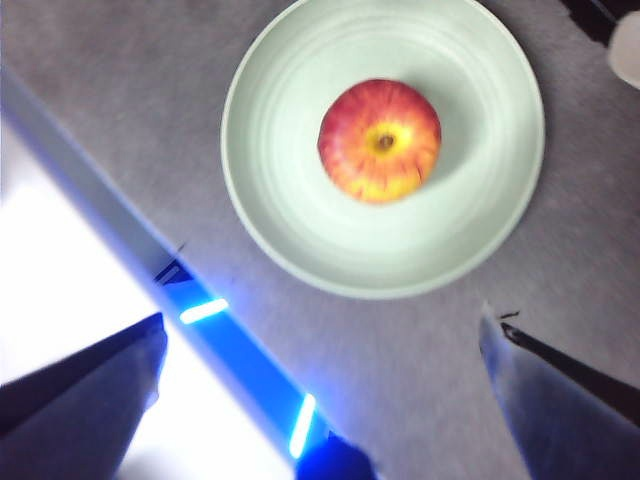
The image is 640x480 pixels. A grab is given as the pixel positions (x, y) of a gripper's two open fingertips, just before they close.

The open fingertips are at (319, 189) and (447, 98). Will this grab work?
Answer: Yes

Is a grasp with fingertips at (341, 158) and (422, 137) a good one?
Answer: No

